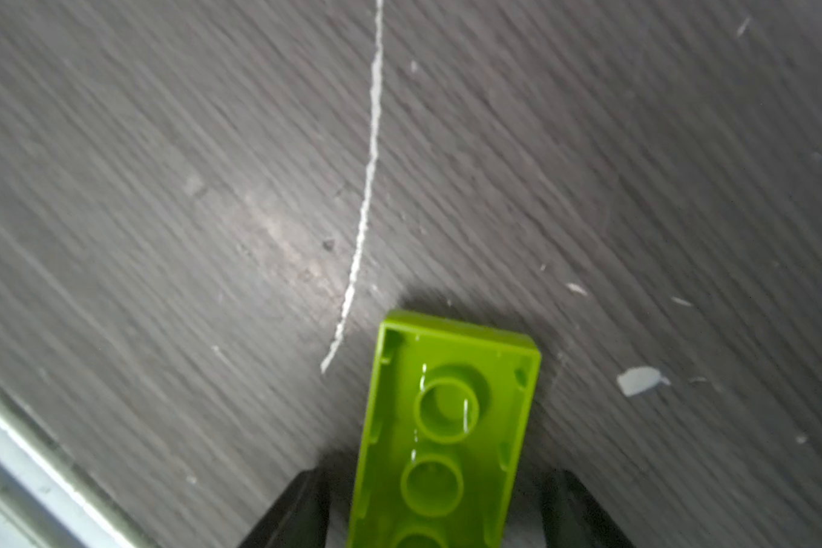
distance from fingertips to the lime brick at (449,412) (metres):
0.02
